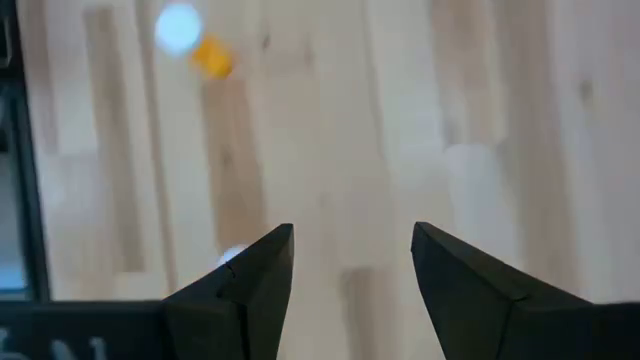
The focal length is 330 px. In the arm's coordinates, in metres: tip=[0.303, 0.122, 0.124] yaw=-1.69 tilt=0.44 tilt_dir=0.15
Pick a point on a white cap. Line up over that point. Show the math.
White cap: pixel (178, 24)
Where the gripper would land: (360, 218)
Gap right in the picture ≈ -0.101 m
Gap up in the picture ≈ 0.112 m
Picture right, in the arm's axes = (cos(yaw), sin(yaw)) = (cos(-1.69), sin(-1.69)) = (-0.119, -0.993)
Picture up, in the arm's axes = (-sin(yaw), cos(yaw)) = (0.993, -0.119)
Move = gap right × picture right + gap up × picture up = -0.101 × (-0.119, -0.993) + 0.112 × (0.993, -0.119) = (0.123, 0.087) m
New position = tip + move = (0.303, 0.122) + (0.123, 0.087) = (0.426, 0.209) m
Length of the move = √(0.123² + 0.087²) = 0.151 m
Lined up to begin with (within 0.02 m)? 0.151 ≥ 0.02, so no
